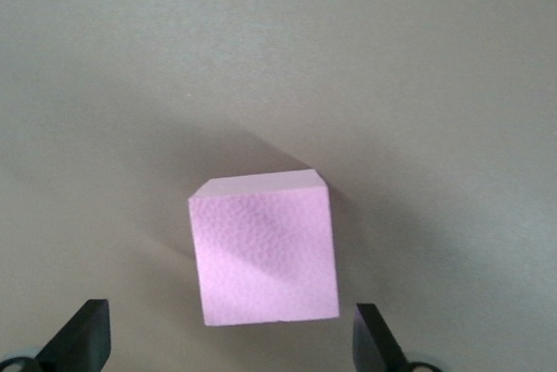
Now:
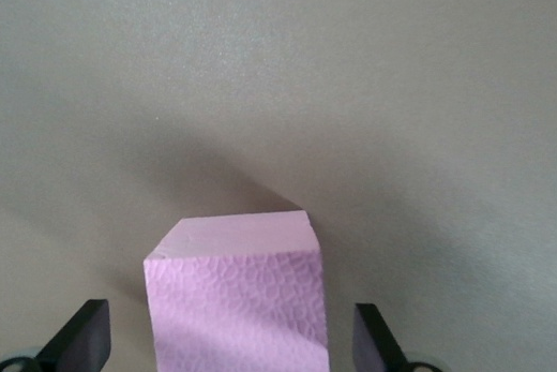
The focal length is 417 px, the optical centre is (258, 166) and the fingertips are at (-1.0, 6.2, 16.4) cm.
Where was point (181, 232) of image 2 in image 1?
[213, 184]
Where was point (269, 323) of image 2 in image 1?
[288, 245]
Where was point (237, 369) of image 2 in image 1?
[262, 283]
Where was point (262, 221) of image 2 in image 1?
[280, 176]
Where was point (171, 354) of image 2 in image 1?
[211, 272]
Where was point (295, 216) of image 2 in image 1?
[306, 172]
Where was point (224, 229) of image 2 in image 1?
[249, 181]
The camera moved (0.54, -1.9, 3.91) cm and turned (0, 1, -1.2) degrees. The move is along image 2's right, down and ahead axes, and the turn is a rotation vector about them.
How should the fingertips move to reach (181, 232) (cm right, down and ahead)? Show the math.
In image 1: (213, 184)
Lens distortion: small
With the camera's turn undone = (213, 184) rotated by (0, -1, 1.2) degrees = (205, 183)
Disparity in y = 183 - 232 = -49 px
Pixels from centre = 183 - 166 = 17 px
Depth = (focal length * move down - pixels from centre * move ahead) / disparity = (417 * (-1.9) - 17 * 3.91) / (-49) = (-792.3 - 66.47) / (-49) = -858.77 / (-49) = 17.5 cm
Right of the camera = (x - centre x) * depth / focal length = (181 - 258) * 17.5 / 417 = -3.2 cm
Down from the camera = (y - centre y) * depth / focal length = (232 - 166) * 17.5 / 417 = 2.8 cm
From the fingertips = (right, down, depth) - fingertips = (-3.2, 2.8, 17.5) - (-1.0, 6.2, 16.4) = (-2.2, -3.4, 1.1) cm
If I closed now, would that point be between the fingertips? no
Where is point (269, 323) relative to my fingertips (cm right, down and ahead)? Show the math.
In image 1: (288, 245)
Lens distortion: small
With the camera's turn undone = (288, 245) rotated by (0, -1, 1.2) degrees = (279, 245)
Disparity in y = 245 - 323 = -78 px
Pixels from centre = 245 - 166 = 79 px
Depth = (focal length * move down - pixels from centre * move ahead) / disparity = (417 * (-1.9) - 79 * 3.91) / (-78) = (-792.3 - 308.89) / (-78) = -1101.19 / (-78) = 14.1 cm
Right of the camera = (x - centre x) * depth / focal length = (269 - 258) * 14.1 / 417 = 0.4 cm
Down from the camera = (y - centre y) * depth / focal length = (323 - 166) * 14.1 / 417 = 5.3 cm
From the fingertips = (right, down, depth) - fingertips = (0.4, 5.3, 14.1) - (-1.0, 6.2, 16.4) = (1.4, -0.9, -2.3) cm
If I closed now, would that point be between the fingertips? maybe
